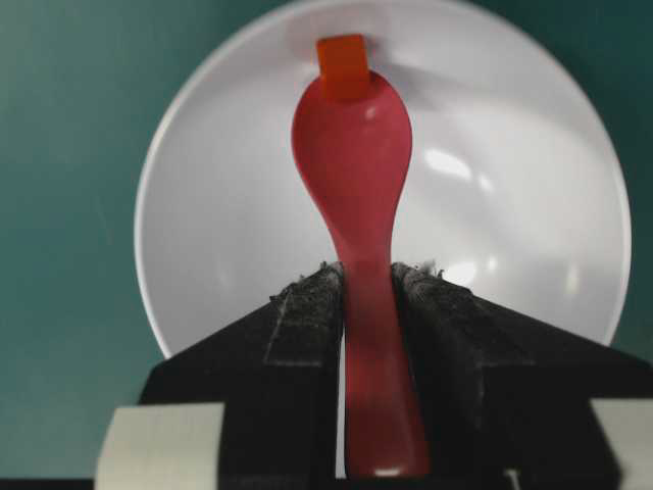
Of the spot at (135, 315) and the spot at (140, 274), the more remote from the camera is the spot at (135, 315).
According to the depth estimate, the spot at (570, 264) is 220 mm from the camera.
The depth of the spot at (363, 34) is 209 mm.
